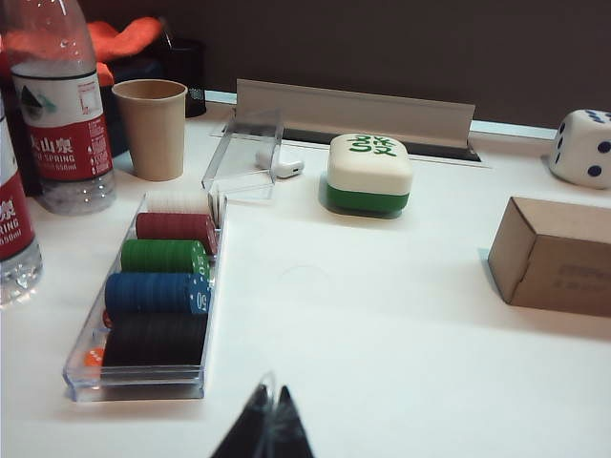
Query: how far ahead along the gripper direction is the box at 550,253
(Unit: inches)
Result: 8.5 in ahead.
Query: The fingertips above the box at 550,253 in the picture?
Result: No.
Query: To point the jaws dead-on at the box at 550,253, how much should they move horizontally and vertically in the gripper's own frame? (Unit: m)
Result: You'd move 0.185 m right and 0.095 m down.
